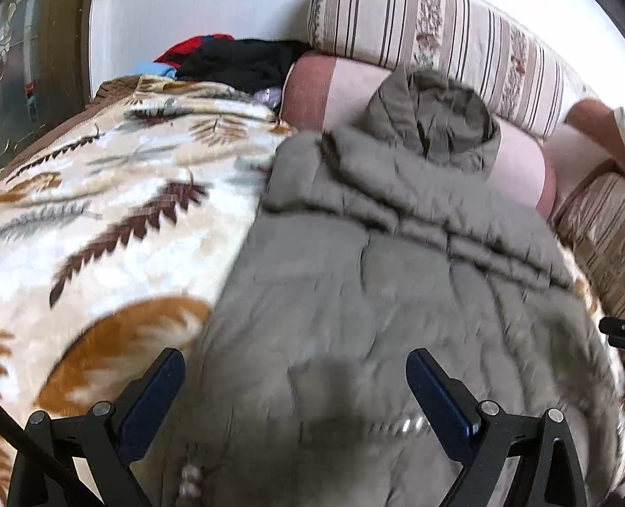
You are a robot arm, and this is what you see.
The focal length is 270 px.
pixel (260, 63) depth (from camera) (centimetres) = 56
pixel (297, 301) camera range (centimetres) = 18
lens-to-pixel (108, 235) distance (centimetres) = 21
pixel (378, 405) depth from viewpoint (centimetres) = 13
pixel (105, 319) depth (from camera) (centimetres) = 15
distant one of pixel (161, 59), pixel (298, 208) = pixel (161, 59)
